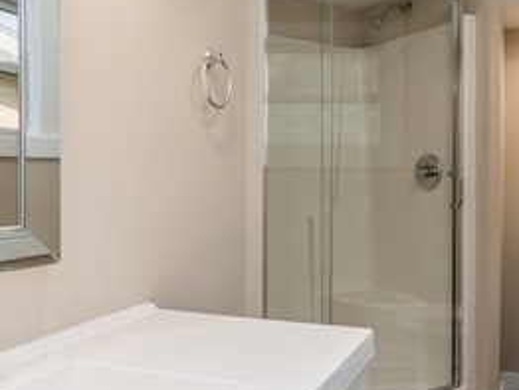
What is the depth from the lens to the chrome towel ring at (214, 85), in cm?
171.1
